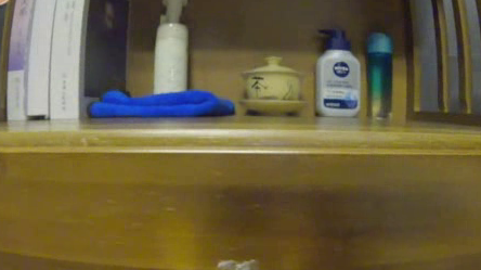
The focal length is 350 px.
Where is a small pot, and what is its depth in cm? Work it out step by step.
Location: (274, 80)
Edge pixels: (243, 78), (301, 78)
Span in the image = 301 - 243 = 58 px
Physical span: about 7.1 cm
Depth = focal length * physical span / span in the image = 350 * 7.1 / 58 = 42.8 cm
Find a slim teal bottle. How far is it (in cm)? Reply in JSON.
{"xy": [380, 42], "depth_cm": 43.6}
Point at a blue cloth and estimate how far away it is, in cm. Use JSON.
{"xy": [192, 102], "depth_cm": 34.4}
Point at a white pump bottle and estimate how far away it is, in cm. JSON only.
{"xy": [172, 35], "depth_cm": 42.1}
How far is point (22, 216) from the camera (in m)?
0.137
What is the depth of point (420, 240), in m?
0.141
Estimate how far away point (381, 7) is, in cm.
45.0
